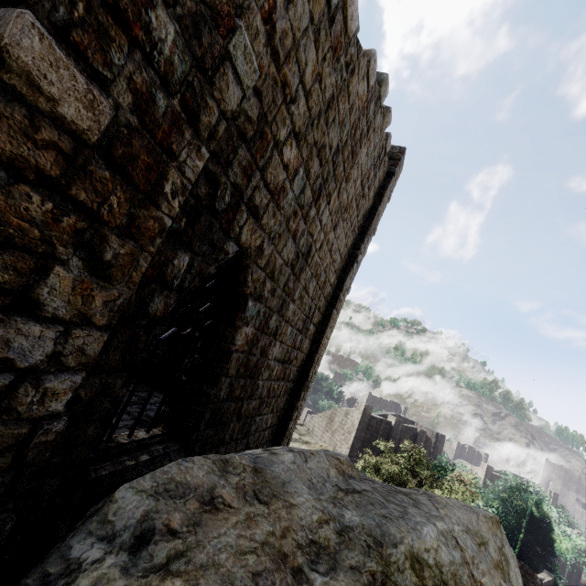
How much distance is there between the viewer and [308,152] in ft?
16.3

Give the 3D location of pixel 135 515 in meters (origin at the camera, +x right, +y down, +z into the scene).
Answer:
(-0.89, 1.25, 1.65)

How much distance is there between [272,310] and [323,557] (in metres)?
4.16

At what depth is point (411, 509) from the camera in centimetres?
327

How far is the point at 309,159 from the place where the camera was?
16.9 ft

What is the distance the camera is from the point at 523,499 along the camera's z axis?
32.6m

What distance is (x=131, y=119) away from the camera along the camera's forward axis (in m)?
1.81

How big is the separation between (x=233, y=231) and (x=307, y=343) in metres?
6.21

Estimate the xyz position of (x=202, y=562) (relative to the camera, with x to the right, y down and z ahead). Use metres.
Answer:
(-0.50, 1.48, 1.61)

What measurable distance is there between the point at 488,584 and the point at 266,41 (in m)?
6.27

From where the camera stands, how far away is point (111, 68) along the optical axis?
5.30 ft

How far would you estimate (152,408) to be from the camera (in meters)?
8.62

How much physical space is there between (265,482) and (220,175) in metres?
3.05

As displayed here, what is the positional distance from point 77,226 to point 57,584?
68.6 inches

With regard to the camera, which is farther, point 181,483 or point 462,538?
point 462,538

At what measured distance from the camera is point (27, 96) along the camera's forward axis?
134 cm

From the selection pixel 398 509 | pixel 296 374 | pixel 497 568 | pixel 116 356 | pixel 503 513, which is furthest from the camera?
pixel 503 513

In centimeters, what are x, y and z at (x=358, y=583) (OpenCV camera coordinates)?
(48, 211, 213)

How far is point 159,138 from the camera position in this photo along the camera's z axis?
2.03 metres

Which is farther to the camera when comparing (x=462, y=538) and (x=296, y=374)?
(x=296, y=374)

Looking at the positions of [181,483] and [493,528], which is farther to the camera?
[493,528]

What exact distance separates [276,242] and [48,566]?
14.6 feet

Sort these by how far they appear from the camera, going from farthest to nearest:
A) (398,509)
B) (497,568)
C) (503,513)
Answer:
(503,513), (497,568), (398,509)
